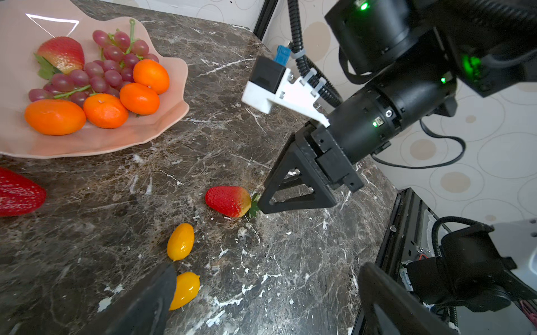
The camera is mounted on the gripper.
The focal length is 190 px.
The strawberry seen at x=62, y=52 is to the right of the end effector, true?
no
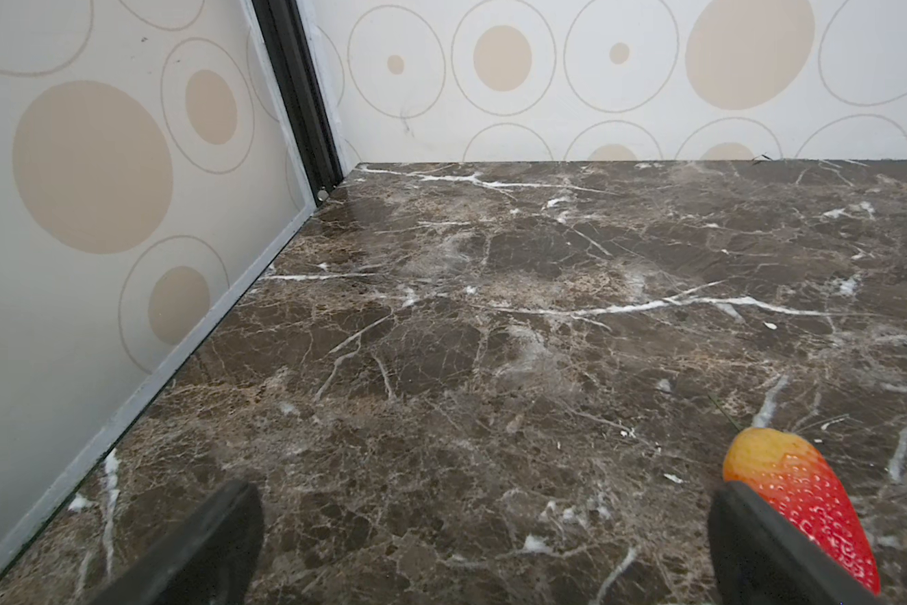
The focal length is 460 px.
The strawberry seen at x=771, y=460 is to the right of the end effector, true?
yes
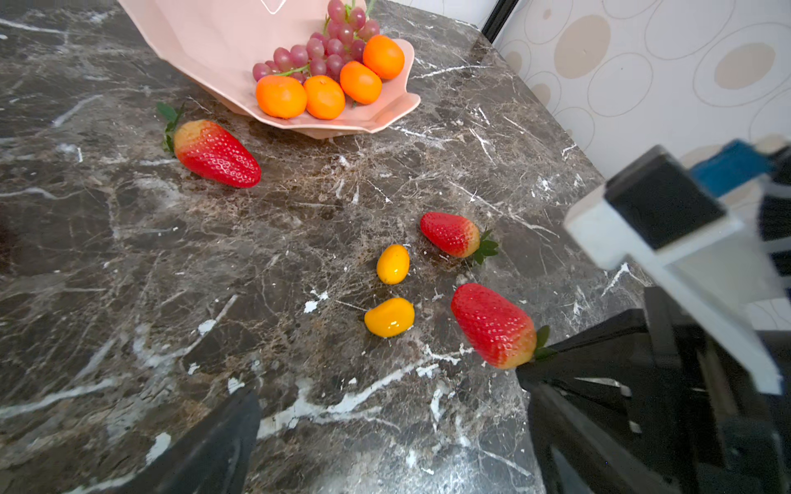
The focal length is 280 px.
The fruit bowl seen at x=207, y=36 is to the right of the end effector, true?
no
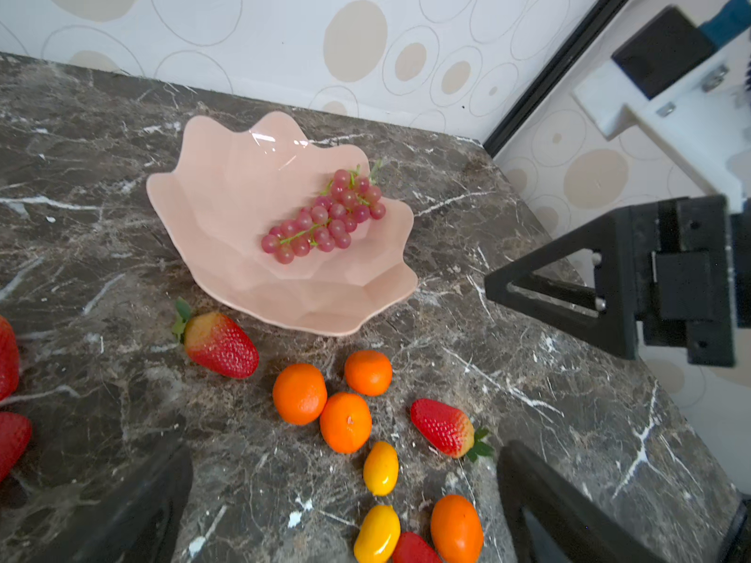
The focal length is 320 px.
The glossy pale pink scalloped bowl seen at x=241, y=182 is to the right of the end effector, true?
no
